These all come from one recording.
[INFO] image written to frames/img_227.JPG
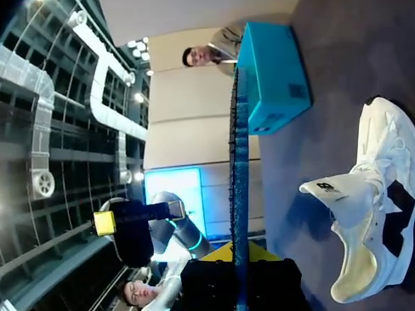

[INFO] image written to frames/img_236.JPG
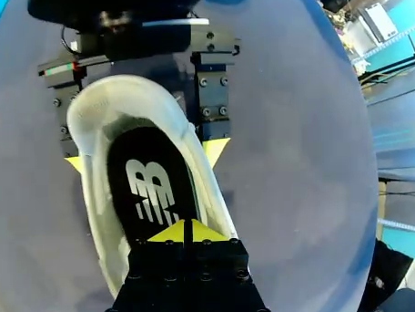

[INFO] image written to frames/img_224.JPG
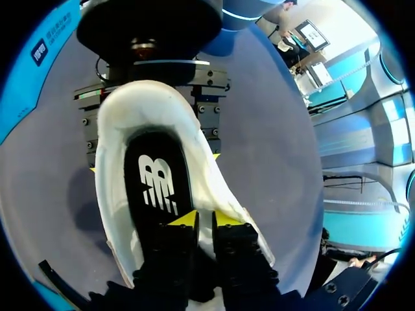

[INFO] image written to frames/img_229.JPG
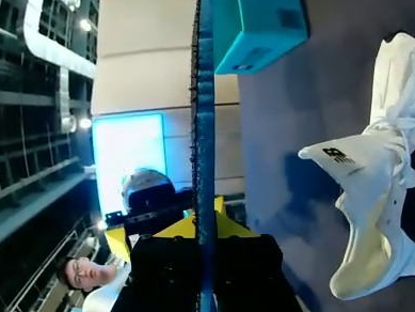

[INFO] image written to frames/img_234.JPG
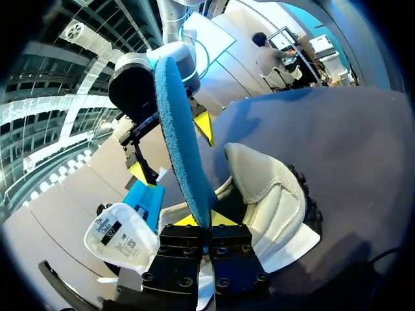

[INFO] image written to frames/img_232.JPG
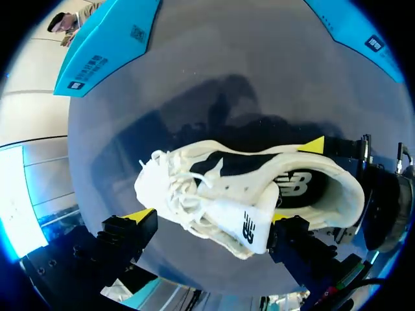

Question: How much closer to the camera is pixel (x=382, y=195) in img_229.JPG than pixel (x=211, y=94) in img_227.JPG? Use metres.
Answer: 2.21 m.

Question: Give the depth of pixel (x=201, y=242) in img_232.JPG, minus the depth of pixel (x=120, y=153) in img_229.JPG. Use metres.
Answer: -1.60 m.

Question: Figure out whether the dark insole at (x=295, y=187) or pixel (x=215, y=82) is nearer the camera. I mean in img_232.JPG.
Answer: The dark insole at (x=295, y=187).

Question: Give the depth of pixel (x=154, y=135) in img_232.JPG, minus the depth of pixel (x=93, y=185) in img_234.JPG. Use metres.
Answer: -1.45 m.

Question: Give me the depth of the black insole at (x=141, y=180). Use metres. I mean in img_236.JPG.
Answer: 0.13 m.

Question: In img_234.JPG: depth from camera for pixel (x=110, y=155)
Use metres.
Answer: 2.15 m.

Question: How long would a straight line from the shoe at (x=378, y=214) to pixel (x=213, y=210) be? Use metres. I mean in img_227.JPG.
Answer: 1.99 m.

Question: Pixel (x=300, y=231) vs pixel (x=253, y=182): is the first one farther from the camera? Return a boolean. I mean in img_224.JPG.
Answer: True

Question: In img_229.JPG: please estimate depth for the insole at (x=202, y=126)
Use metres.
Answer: 0.08 m.

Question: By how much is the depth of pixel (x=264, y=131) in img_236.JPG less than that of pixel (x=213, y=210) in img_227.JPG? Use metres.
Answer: 1.81 m.

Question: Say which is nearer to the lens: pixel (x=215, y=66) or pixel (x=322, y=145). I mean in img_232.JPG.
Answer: Pixel (x=322, y=145).

